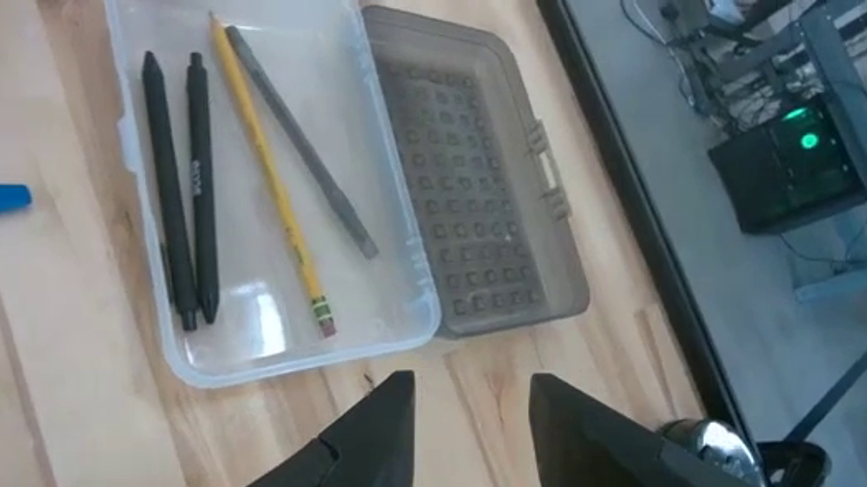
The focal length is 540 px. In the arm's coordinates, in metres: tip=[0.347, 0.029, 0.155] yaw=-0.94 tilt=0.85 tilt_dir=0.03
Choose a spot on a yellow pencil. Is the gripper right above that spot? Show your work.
Yellow pencil: at (227, 56)
Going straight down, the gripper lands at: (246, 435)
Gap right in the image ~ -0.032 m
Gap up in the image ~ 0.198 m
Image right, in the arm's axes = (cos(yaw), sin(yaw)) = (cos(-0.94), sin(-0.94)) = (0.590, -0.808)
Image up, in the arm's axes = (-sin(yaw), cos(yaw)) = (0.808, 0.590)
Move = gap right * image right + gap up * image up = -0.032 * (0.590, -0.808) + 0.198 * (0.808, 0.590) = (0.141, 0.143) m
Goal = tip + move = (0.347, 0.029) + (0.141, 0.143) = (0.488, 0.172) m
Distance to move = sqrt(0.141**2 + 0.143**2) = 0.201 m
Lined up (within 0.02 m)? 0.201 >= 0.02, so no
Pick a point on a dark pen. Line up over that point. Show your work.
Dark pen: at (175, 228)
Going straight down, the gripper lands at: (246, 435)
Gap right in the image ~ -0.044 m
Gap up in the image ~ 0.091 m
Image right, in the arm's axes = (cos(yaw), sin(yaw)) = (cos(-0.94), sin(-0.94)) = (0.590, -0.808)
Image up, in the arm's axes = (-sin(yaw), cos(yaw)) = (0.808, 0.590)
Move = gap right * image right + gap up * image up = -0.044 * (0.590, -0.808) + 0.091 * (0.808, 0.590) = (0.048, 0.089) m
Goal = tip + move = (0.347, 0.029) + (0.048, 0.089) = (0.395, 0.118) m
Distance to move = sqrt(0.048**2 + 0.089**2) = 0.101 m
Already lined up (within 0.02 m)? 0.101 >= 0.02, so no
